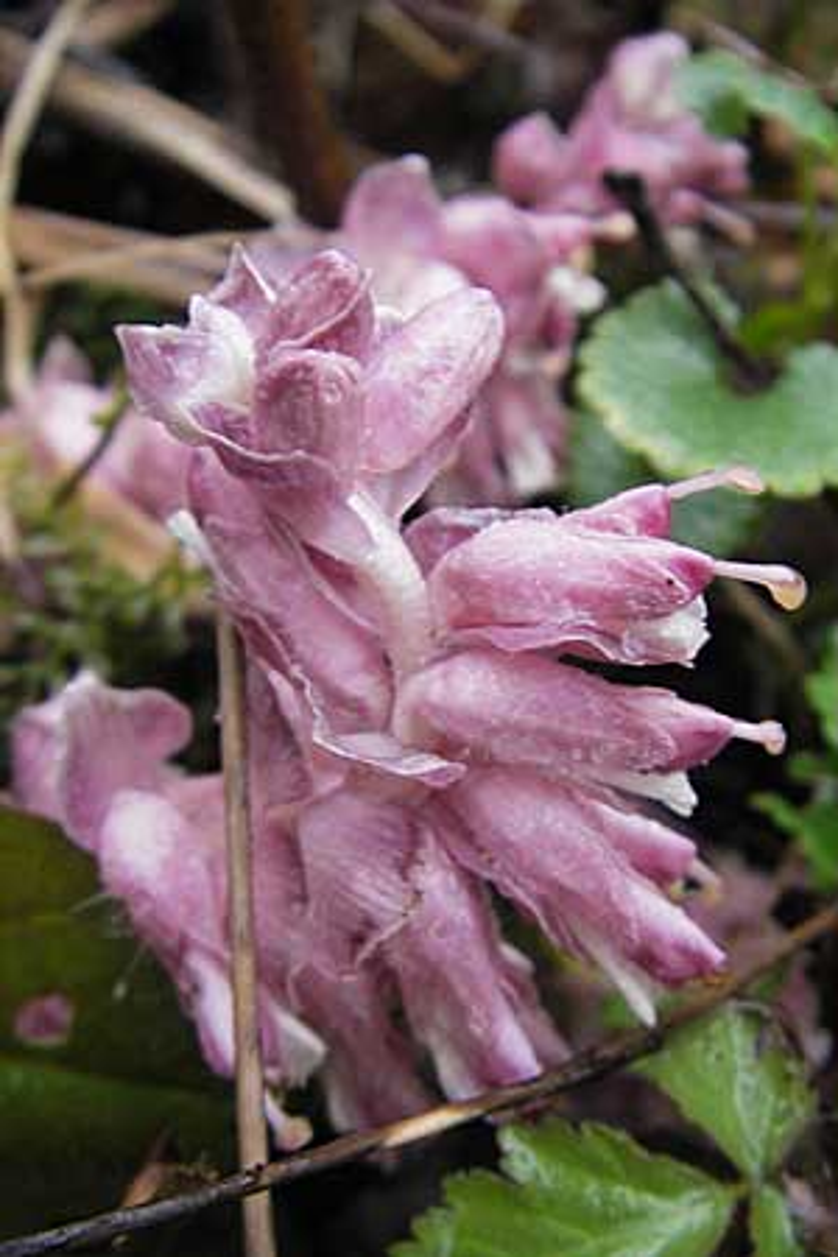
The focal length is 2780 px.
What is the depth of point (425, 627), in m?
0.19
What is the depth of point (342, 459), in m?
0.19
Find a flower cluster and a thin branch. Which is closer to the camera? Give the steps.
Flower cluster: pixel (400, 705), depth: about 19.2 cm
Thin branch: pixel (685, 280), depth: about 25.2 cm
Comparison: 19.2 < 25.2
Answer: flower cluster
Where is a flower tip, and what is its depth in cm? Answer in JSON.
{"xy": [769, 579], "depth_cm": 18.6}
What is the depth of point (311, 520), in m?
0.19
